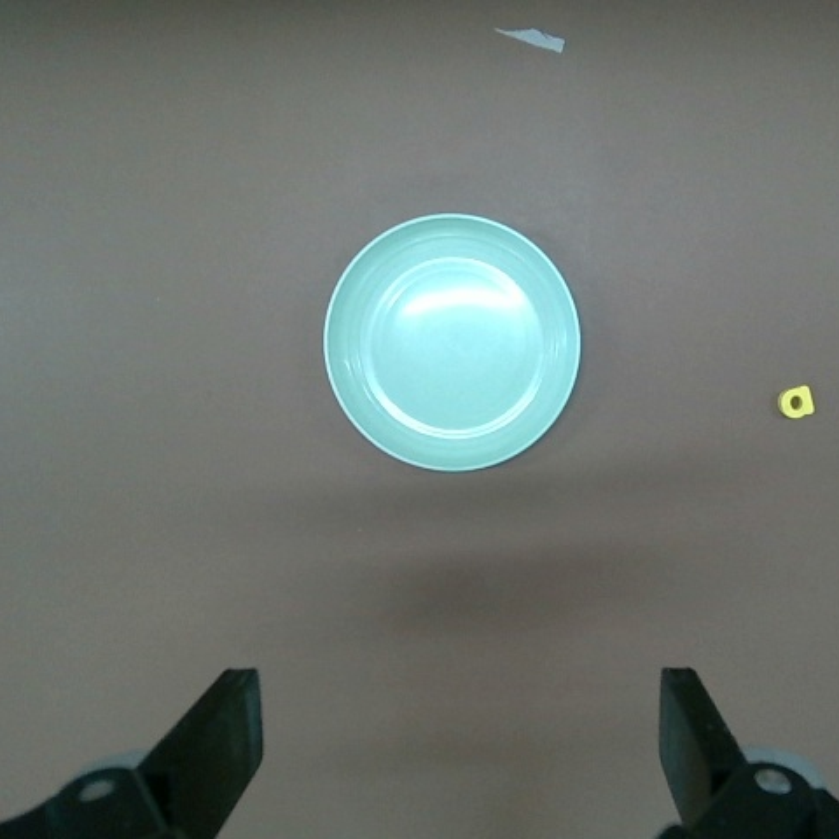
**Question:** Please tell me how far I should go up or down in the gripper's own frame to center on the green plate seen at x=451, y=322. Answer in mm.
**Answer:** Up 112 millimeters.

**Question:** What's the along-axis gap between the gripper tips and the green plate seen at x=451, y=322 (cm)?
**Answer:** 38.7 centimeters.

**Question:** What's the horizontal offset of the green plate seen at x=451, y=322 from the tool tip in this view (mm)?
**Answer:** Left 33 millimeters.

